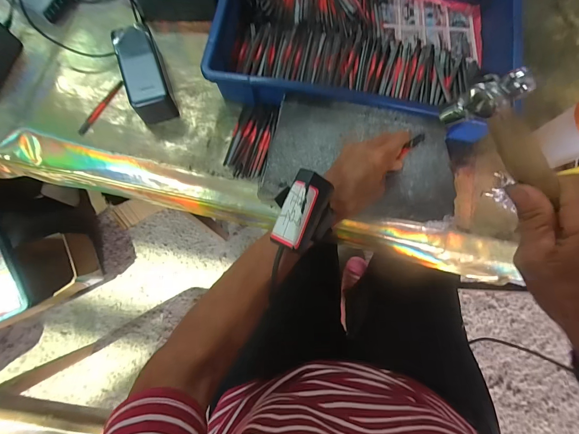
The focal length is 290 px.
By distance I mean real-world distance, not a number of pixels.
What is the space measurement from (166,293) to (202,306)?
0.715 metres

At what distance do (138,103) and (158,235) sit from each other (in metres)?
0.613

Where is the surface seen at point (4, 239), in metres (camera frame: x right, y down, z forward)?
(-0.703, 0.056, 0.711)

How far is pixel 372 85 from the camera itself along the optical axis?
0.423 m

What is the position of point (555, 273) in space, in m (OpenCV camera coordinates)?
(0.172, 0.037, 0.187)

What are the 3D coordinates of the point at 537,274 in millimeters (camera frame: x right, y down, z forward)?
(168, 39, 196)

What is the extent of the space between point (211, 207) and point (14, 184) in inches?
25.53

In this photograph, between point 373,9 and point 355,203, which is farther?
point 373,9

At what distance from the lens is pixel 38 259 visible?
731 millimetres

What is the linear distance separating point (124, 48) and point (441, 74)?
454 millimetres

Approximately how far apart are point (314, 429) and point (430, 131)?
14.56 inches

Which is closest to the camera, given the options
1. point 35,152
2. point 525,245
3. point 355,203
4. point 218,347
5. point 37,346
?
point 525,245

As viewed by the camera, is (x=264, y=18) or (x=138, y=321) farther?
(x=138, y=321)

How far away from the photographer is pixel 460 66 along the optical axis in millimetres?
420

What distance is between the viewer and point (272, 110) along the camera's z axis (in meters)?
0.425

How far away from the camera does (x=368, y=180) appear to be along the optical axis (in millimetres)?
286

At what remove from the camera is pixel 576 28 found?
0.495 meters

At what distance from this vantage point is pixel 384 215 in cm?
36.6

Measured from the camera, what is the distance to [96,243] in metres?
0.891

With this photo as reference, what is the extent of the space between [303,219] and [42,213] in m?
0.873

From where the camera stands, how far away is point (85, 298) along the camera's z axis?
2.838 feet

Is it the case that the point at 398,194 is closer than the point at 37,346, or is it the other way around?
the point at 398,194

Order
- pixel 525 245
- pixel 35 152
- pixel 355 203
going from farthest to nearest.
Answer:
pixel 35 152 > pixel 355 203 > pixel 525 245
